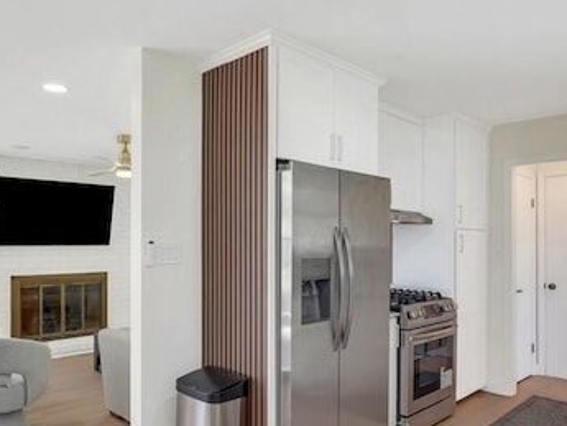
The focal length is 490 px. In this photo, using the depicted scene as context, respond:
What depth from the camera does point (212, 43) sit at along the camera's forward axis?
2844mm

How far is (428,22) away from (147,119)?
1.61 meters

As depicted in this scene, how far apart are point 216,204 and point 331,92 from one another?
0.98 metres

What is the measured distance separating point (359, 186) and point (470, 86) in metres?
1.27

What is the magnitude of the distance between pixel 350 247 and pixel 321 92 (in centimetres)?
94

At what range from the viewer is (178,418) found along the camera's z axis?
2.71 meters

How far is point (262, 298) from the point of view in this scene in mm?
2679

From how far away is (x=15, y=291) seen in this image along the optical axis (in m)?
6.09

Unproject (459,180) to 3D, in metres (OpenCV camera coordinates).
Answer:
(1.53, -0.27, 4.32)

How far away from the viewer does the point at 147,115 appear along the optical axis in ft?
9.50

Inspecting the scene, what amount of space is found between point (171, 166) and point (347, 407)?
5.87 ft

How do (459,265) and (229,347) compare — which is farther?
(459,265)

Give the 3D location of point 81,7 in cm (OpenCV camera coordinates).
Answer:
(-96, -97, 243)

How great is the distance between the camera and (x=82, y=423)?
3.77 m

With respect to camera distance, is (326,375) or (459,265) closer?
(326,375)

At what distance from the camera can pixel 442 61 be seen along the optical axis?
123 inches

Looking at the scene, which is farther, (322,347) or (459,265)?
(459,265)

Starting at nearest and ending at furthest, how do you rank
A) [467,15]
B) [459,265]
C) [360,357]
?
[467,15] → [360,357] → [459,265]

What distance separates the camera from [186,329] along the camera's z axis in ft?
9.77

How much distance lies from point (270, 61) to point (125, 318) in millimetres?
5363

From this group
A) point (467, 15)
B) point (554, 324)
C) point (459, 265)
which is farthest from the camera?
point (554, 324)

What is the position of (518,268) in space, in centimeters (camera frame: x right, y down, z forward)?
(239, 58, 498)

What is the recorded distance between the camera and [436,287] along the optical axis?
4.27m
